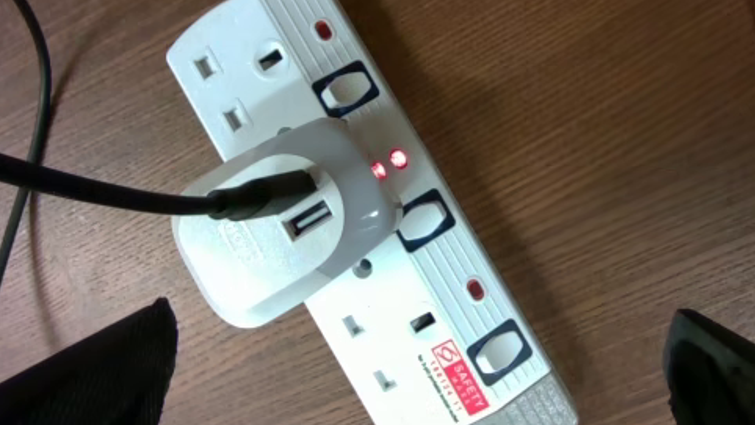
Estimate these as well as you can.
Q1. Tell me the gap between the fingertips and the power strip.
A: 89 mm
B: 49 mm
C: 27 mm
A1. A

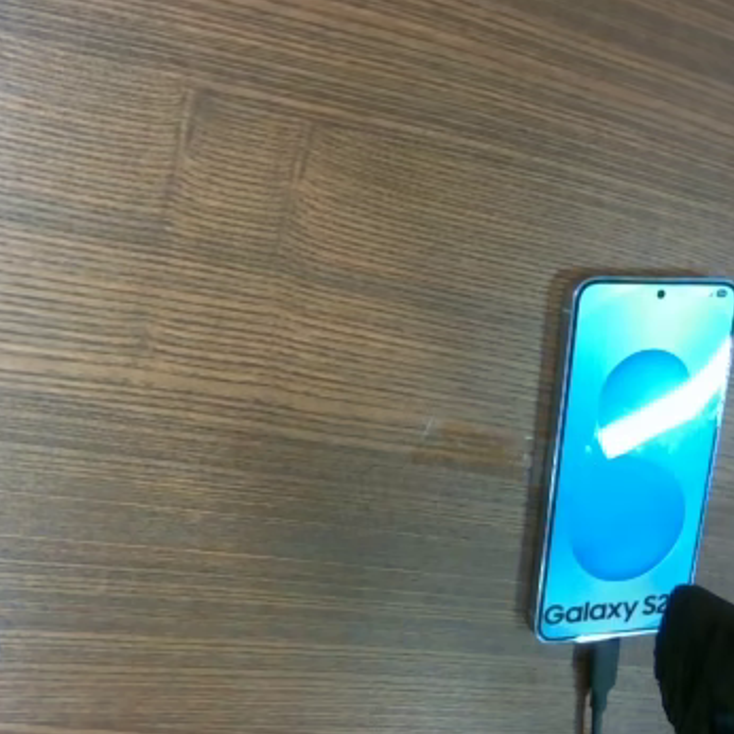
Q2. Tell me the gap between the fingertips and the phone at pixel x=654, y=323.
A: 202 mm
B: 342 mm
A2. A

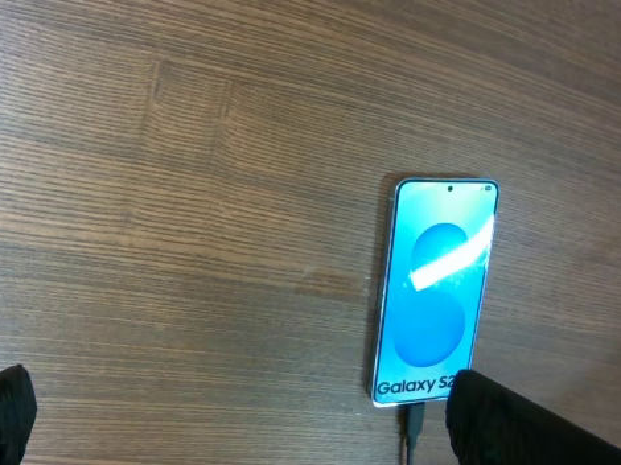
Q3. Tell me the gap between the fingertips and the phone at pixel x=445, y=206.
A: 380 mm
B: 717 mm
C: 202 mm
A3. C

